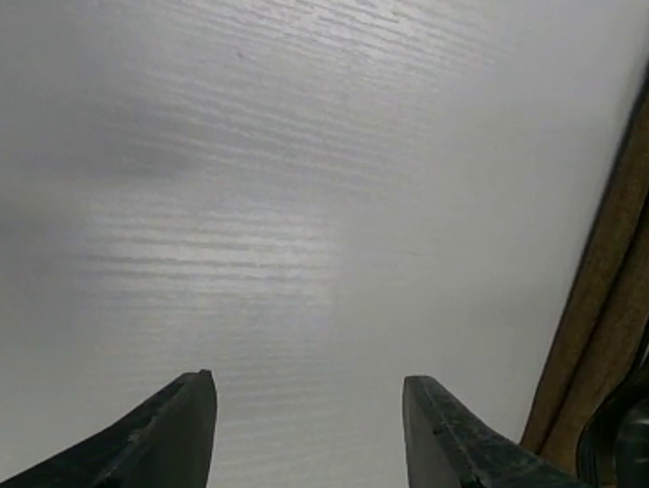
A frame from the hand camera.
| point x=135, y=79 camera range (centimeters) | 17.2 |
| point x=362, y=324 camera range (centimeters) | 23.6 |
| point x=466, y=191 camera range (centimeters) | 23.7 |
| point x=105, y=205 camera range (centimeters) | 17.9 |
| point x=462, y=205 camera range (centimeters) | 23.8 |
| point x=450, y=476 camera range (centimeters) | 8.9 |
